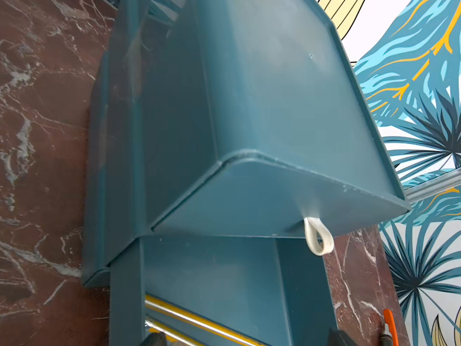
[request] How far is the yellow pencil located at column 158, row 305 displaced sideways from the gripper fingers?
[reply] About 0.064 m left.
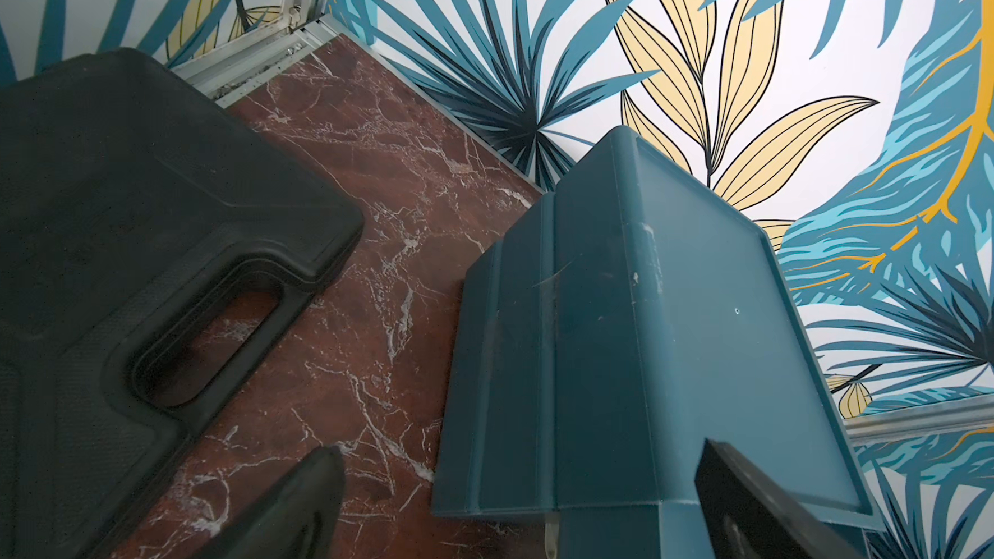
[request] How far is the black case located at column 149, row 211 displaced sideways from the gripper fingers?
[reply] About 0.212 m left.
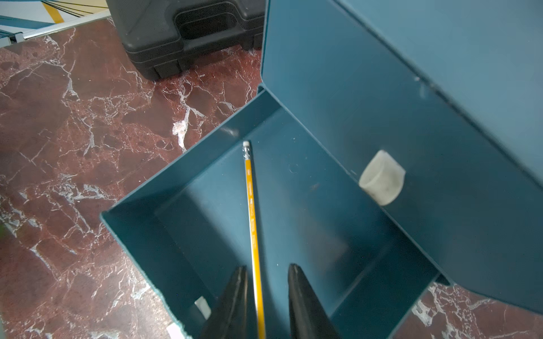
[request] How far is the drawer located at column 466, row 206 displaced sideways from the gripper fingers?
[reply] About 0.086 m right.
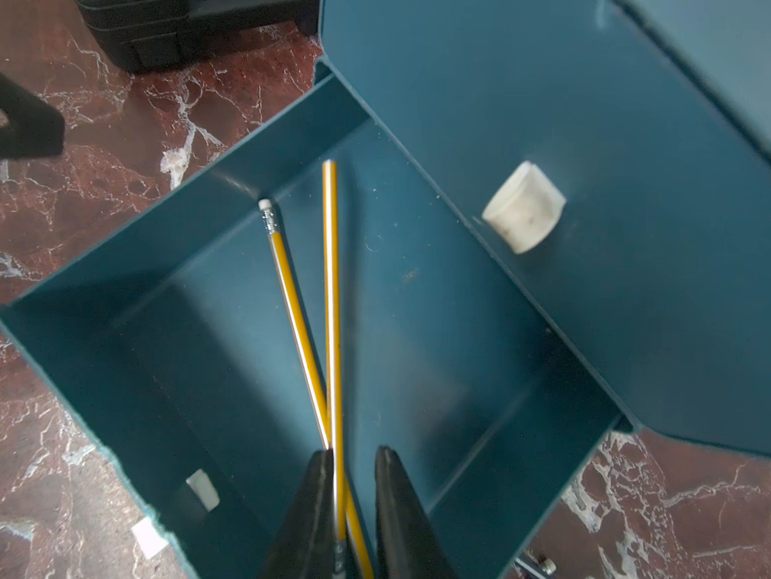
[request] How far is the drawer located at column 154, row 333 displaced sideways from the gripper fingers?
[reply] About 0.104 m left.
